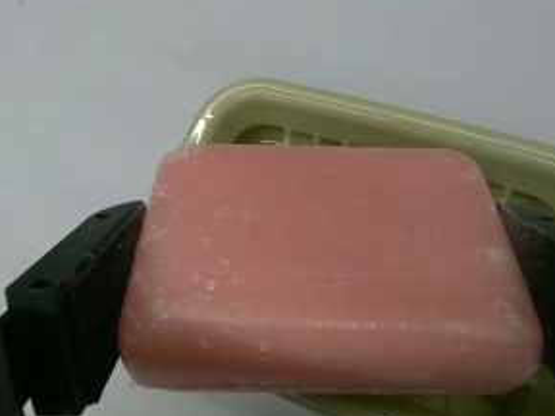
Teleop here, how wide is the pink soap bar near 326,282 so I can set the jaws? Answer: 2.0 inches
